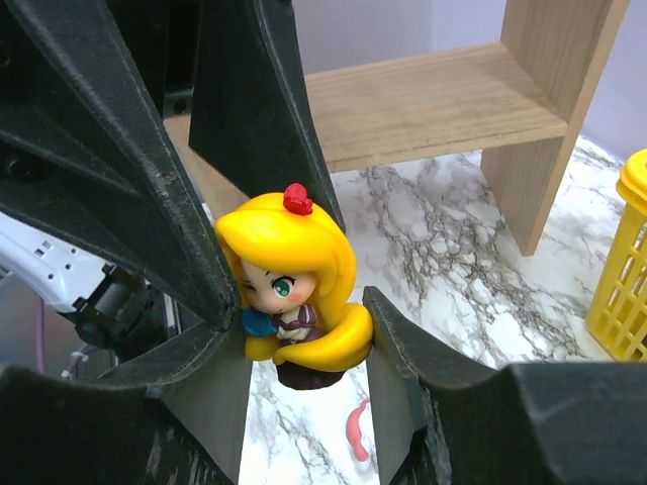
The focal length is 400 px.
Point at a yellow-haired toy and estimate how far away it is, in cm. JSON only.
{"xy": [290, 258], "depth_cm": 9.5}
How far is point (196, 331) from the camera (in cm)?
10.0
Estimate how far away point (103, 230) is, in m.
0.107
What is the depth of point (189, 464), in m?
0.073
